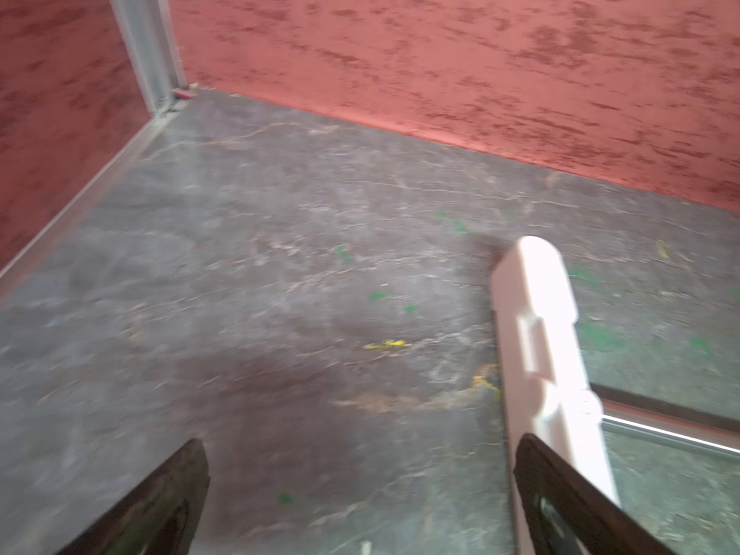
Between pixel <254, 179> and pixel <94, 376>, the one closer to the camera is pixel <94, 376>.
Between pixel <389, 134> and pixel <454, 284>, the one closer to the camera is pixel <454, 284>.
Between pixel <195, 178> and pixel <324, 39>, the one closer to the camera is pixel <195, 178>.
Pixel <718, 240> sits 0.369 m from the camera.
